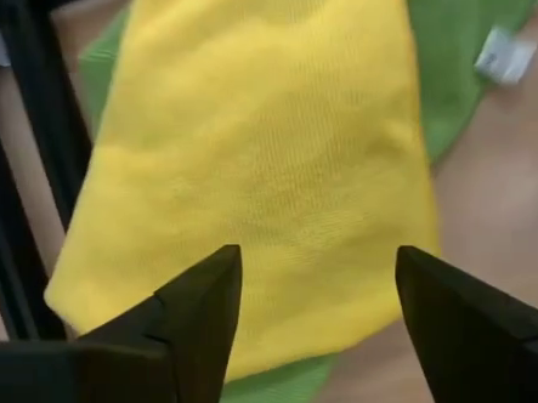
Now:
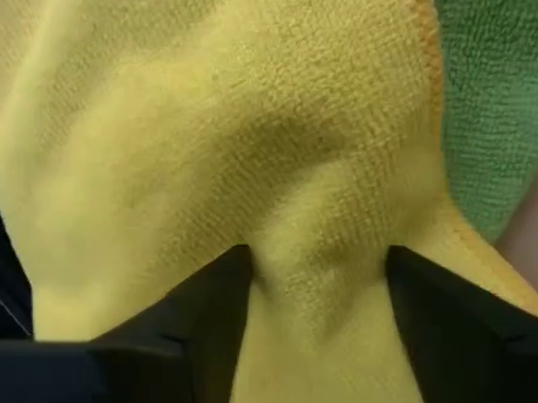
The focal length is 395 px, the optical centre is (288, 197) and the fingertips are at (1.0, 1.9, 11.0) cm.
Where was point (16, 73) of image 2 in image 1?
[177, 3]
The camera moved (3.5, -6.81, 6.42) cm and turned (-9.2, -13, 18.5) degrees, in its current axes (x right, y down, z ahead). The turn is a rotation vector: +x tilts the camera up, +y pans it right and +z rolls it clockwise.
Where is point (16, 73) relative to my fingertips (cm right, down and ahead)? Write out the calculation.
Match in image 1: (177, 3)
Lens distortion: small
Corrected for the turn = (177, 3) rotated by (9.2, 13, -18.5) degrees = (196, -34)
Shift in x = 196 - 16 = 180 px
Pixels from centre = 196 - 288 = -92 px
Depth = (focal length · move right - pixels from centre · move ahead) / shift = (395 · 3.5 - (-92) · 6.42) / 180 = (1382.5 - (-590.64)) / 180 = 1973.14 / 180 = 11.0 cm
Right of the camera = (x - centre x) · depth / focal length = (16 - 288) · 11.0 / 395 = -7.6 cm
Down from the camera = (y - centre y) · depth / focal length = (73 - 197) · 11.0 / 395 = -3.5 cm
From the fingertips = (right, down, depth) - fingertips = (-7.6, -3.5, 11.0) - (1.0, 1.9, 11.0) = (-8.6, -5.4, 0.0) cm
Between the fingers? no
